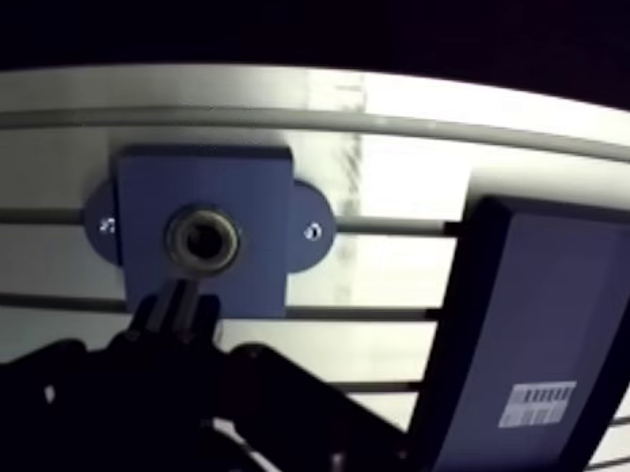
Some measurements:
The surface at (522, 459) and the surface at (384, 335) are sixteen centimetres apart.
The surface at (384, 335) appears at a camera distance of twenty-eight centimetres.
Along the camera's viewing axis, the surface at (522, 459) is thirty-two centimetres out.
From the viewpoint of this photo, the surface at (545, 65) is one hundred eight centimetres away.
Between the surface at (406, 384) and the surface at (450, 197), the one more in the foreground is the surface at (450, 197).
